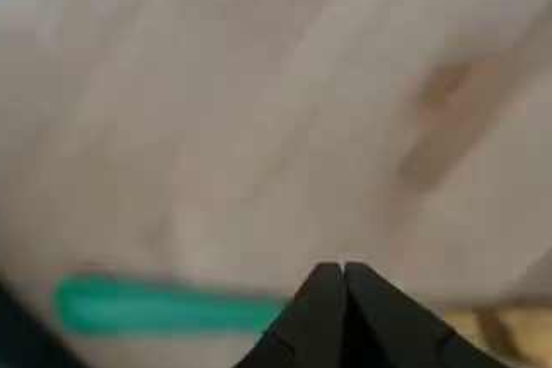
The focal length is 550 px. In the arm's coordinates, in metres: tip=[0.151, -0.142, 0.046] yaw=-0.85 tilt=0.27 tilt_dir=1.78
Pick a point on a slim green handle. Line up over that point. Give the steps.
Slim green handle: at (108, 307)
Spot straight below the gripper: (366, 220)
Gap right in the image ≈ -0.087 m
Gap up in the image ≈ -0.035 m
Image right, in the arm's axes = (cos(yaw), sin(yaw)) = (cos(-0.85), sin(-0.85)) = (0.660, -0.751)
Image up, in the arm's axes = (-sin(yaw), cos(yaw)) = (0.751, 0.660)
Move = gap right * image right + gap up * image up = -0.087 * (0.660, -0.751) + (-0.035) * (0.751, 0.660) = (-0.084, 0.042) m
New position = tip + move = (0.151, -0.142) + (-0.084, 0.042) = (0.067, -0.100) m
Length of the move = sqrt((-0.084)^2 + 0.042^2) = 0.094 m
Lined up before the move (within 0.02 m)? 0.094 >= 0.02, so no
